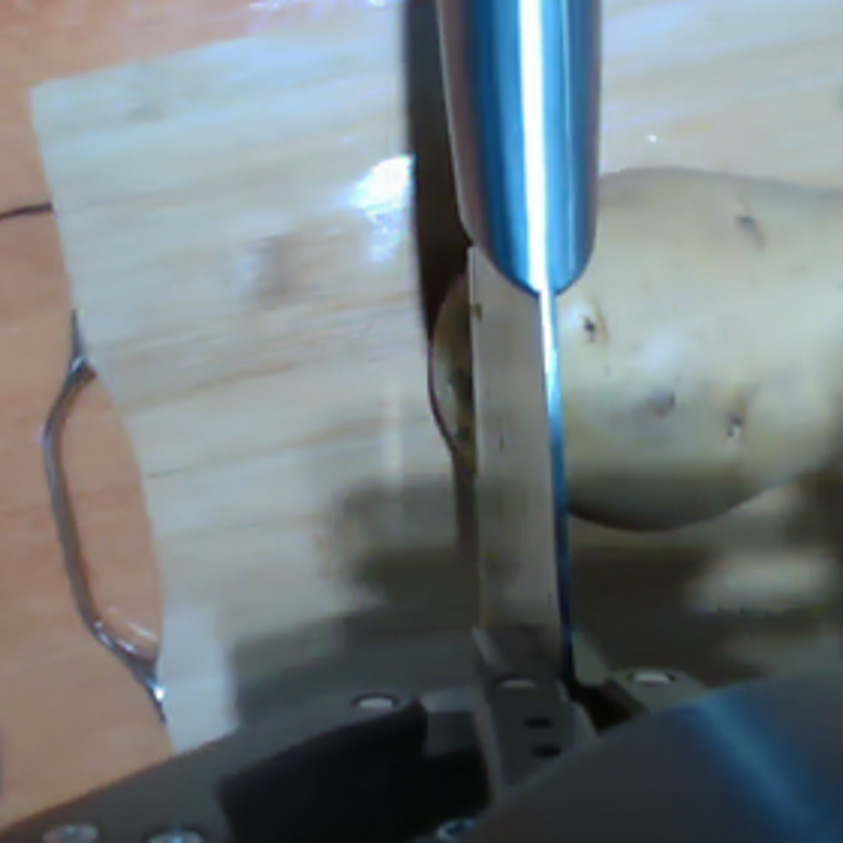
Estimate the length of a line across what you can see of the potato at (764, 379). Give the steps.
Real size ≈ 7.1 cm
Edges: (764, 182), (764, 489)
Size in pixels = 489 − 182 = 307 px
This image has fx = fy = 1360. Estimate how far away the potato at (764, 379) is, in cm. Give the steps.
Distance from the camera = focal length × real size / size in pixels = 1360 × 7.1 / 307 = 31.5 cm
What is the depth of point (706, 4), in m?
0.359
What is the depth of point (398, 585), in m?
0.371
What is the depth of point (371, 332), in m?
0.368
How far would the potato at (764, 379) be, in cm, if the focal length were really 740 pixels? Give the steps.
Distance from the camera = focal length × real size / size in pixels = 740 × 7.1 / 307 = 17.1 cm
